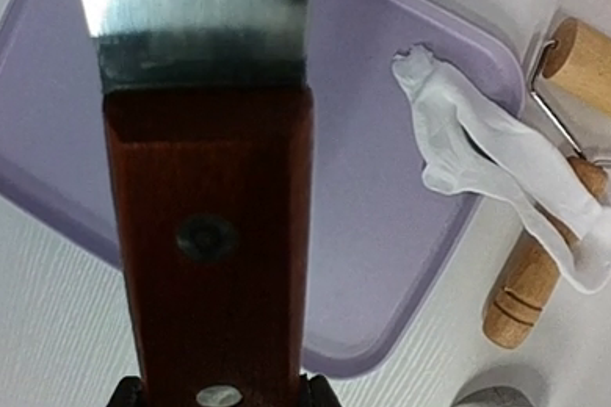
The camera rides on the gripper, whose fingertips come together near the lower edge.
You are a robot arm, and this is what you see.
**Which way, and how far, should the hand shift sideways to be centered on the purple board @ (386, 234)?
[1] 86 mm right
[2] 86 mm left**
1

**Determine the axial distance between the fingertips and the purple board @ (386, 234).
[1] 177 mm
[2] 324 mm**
1

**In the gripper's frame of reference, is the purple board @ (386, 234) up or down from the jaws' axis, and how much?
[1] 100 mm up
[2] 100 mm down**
2

